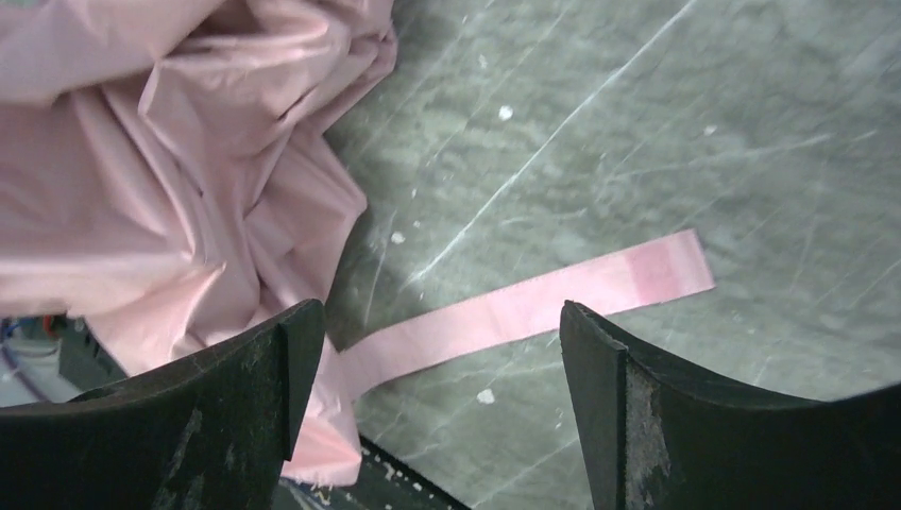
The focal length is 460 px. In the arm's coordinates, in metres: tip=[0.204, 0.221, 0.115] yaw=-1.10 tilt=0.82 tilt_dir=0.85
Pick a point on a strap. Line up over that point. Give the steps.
Strap: at (531, 308)
Spot straight below the gripper: (526, 263)
Offset right in the image ~ 0.003 m
Offset up in the image ~ -0.024 m
Image right, in the arm's axes = (cos(yaw), sin(yaw)) = (cos(-1.10), sin(-1.10)) = (0.454, -0.891)
Image up, in the arm's axes = (-sin(yaw), cos(yaw)) = (0.891, 0.454)
Move = offset right * image right + offset up * image up = 0.003 * (0.454, -0.891) + (-0.024) * (0.891, 0.454) = (-0.020, -0.014) m
New position = tip + move = (0.204, 0.221) + (-0.020, -0.014) = (0.184, 0.207) m
Length of the move = sqrt((-0.020)**2 + (-0.014)**2) = 0.024 m
Already lined up (within 0.02 m)? 0.024 >= 0.02, so no
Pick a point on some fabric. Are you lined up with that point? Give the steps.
Fabric: at (159, 181)
Spot straight below the gripper: (526, 263)
Offset right in the image ~ -0.152 m
Offset up in the image ~ 0.045 m
Image right, in the arm's axes = (cos(yaw), sin(yaw)) = (cos(-1.10), sin(-1.10)) = (0.454, -0.891)
Image up, in the arm's axes = (-sin(yaw), cos(yaw)) = (0.891, 0.454)
Move = offset right * image right + offset up * image up = -0.152 * (0.454, -0.891) + 0.045 * (0.891, 0.454) = (-0.029, 0.156) m
New position = tip + move = (0.204, 0.221) + (-0.029, 0.156) = (0.175, 0.377) m
Length of the move = sqrt((-0.029)**2 + 0.156**2) = 0.159 m
Lined up (within 0.02 m)? 0.159 >= 0.02, so no
